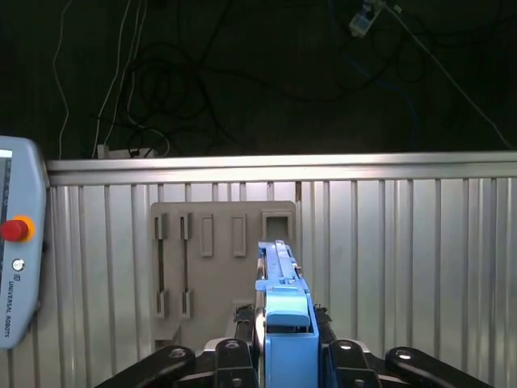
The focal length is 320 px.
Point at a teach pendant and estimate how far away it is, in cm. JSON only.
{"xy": [16, 251], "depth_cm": 43.4}
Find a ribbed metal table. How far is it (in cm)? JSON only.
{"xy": [404, 259], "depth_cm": 45.8}
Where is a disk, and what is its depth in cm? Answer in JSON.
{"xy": [260, 330], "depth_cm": 13.3}
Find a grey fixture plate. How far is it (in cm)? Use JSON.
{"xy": [222, 259], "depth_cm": 45.5}
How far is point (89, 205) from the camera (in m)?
0.47
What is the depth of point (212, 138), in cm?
129.0
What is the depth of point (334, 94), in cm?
126.3
